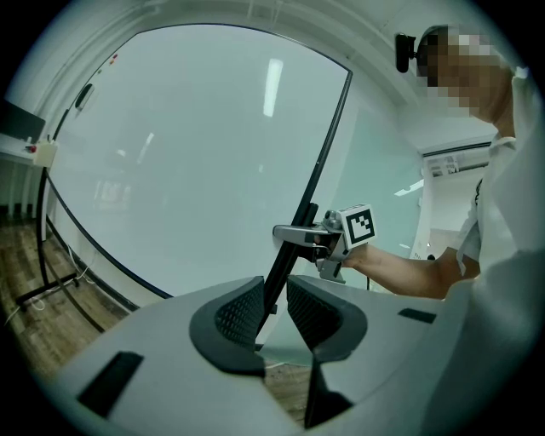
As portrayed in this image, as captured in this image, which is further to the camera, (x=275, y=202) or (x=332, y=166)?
(x=332, y=166)

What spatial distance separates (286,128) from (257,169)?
0.12 meters

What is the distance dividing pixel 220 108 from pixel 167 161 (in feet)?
0.52

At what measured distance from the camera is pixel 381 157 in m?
0.80

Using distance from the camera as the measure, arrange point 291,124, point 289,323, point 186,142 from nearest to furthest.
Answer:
point 186,142 → point 291,124 → point 289,323

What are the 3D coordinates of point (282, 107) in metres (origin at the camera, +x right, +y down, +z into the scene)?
(0.021, -0.258, 0.252)

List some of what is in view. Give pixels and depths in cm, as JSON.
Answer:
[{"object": "post", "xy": [329, 135], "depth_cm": 27.7}]

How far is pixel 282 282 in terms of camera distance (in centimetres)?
25.4

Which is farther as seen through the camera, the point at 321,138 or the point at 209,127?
the point at 321,138

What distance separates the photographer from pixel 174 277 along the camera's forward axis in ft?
0.72

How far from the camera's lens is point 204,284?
0.23 m

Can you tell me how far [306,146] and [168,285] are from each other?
43.8 cm

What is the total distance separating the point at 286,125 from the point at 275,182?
142 millimetres

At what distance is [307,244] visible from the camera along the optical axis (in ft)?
0.73

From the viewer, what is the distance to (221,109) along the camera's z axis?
0.22 meters

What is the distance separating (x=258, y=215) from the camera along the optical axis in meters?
0.25

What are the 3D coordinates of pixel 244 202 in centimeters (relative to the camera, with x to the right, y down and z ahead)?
(-5.4, -2.7, 24.2)

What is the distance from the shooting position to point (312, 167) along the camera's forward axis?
26.6cm
